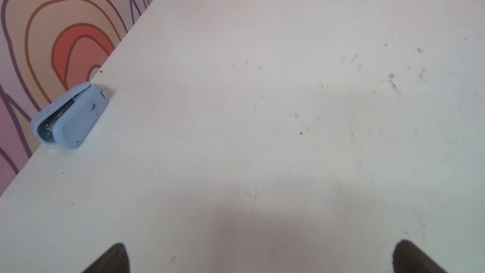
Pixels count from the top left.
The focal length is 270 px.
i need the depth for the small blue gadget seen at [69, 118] 220 mm.
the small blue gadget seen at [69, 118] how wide 38 mm.
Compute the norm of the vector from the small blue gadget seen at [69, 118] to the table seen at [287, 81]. 188 mm.
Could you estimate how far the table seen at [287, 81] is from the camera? 246 mm.
